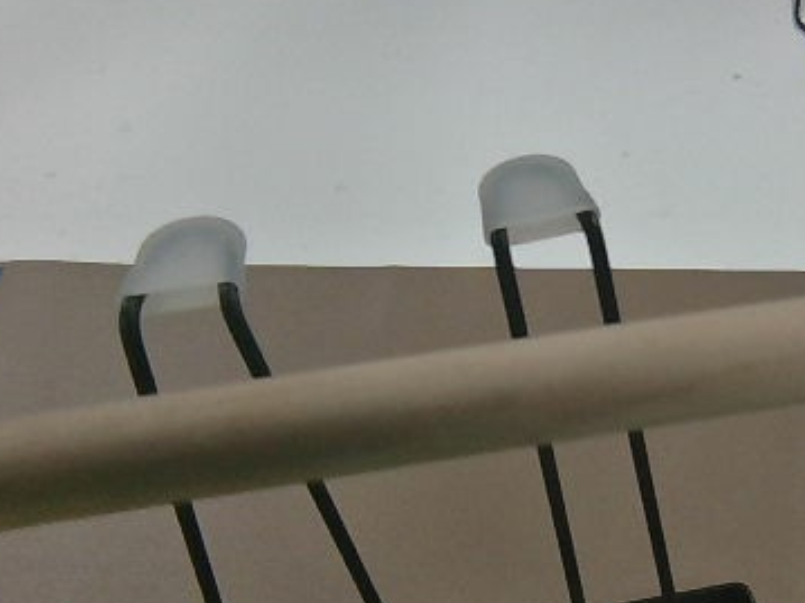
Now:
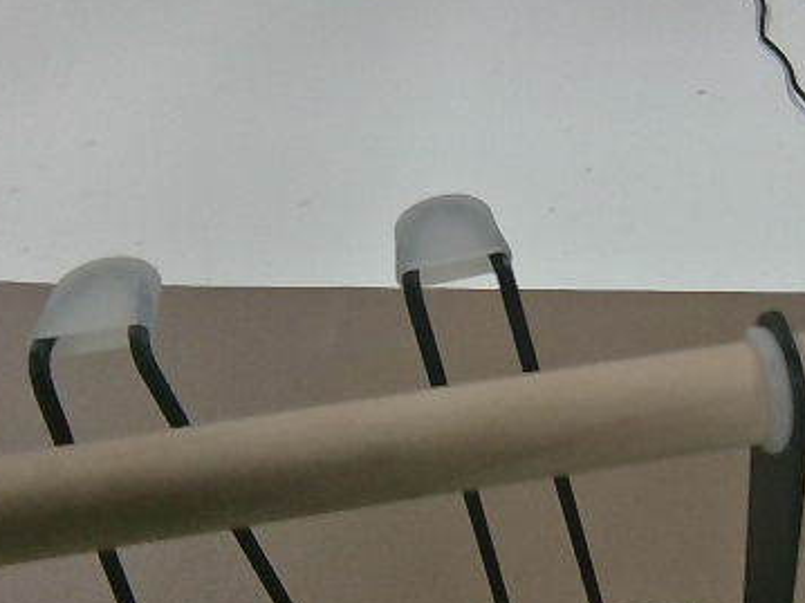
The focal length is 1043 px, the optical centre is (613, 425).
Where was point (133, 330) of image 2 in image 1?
[223, 287]
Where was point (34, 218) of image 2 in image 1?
[71, 201]
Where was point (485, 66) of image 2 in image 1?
[518, 50]
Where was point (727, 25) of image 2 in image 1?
[762, 10]
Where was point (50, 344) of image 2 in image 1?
[140, 301]
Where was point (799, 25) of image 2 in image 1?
out of view
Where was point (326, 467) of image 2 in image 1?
[442, 413]
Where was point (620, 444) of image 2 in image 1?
[738, 392]
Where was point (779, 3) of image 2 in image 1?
out of view
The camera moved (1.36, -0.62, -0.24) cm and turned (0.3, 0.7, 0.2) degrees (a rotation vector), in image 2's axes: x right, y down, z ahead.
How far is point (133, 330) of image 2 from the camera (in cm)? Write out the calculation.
Same point in image 1: (223, 287)
Lens distortion: small
Corrected for the turn = (223, 287) rotated by (-0.3, -0.7, -0.2) degrees = (208, 293)
Shift in x = 208 - 133 = 75 px
Pixels from centre = 208 - 613 = -405 px
Depth = (focal length * move right - pixels from centre * move ahead) / shift = (1043 * 1.36 - (-405) * (-0.24)) / 75 = (1418.48 - 97.2) / 75 = 1321.28 / 75 = 17.6 cm
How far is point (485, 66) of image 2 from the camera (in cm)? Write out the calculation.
Same point in image 1: (518, 50)
Lens distortion: small
Corrected for the turn = (518, 50) rotated by (-0.3, -0.7, -0.2) degrees = (504, 56)
Shift in x = 504 - 485 = 19 px
Pixels from centre = 504 - 613 = -109 px
Depth = (focal length * move right - pixels from centre * move ahead) / shift = (1043 * 1.36 - (-109) * (-0.24)) / 19 = (1418.48 - 26.16) / 19 = 1392.32 / 19 = 73.3 cm
